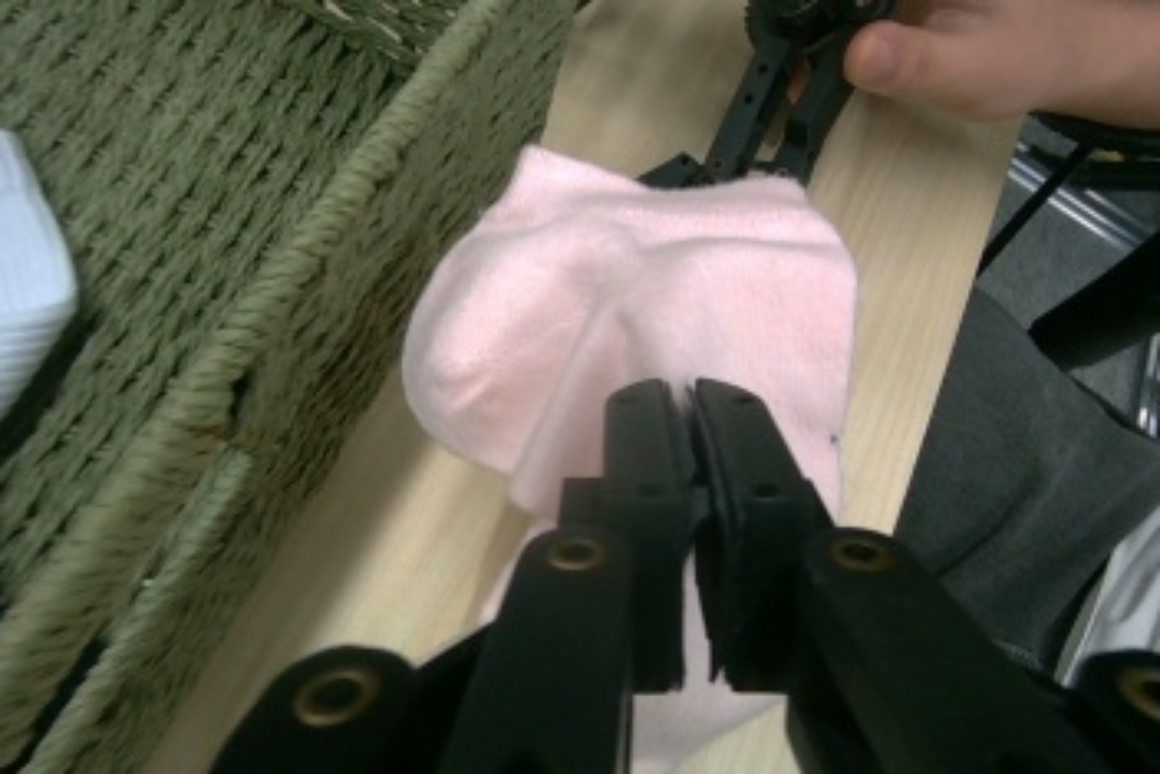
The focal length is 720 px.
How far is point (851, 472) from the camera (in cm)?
27.6
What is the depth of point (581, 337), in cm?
13.9
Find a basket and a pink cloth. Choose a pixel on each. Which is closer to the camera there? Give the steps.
Basket: pixel (271, 143), depth ≈ 23.7 cm
Pink cloth: pixel (617, 284), depth ≈ 13.8 cm
Comparison: 13.8 < 23.7
Closer: pink cloth
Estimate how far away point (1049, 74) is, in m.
0.251
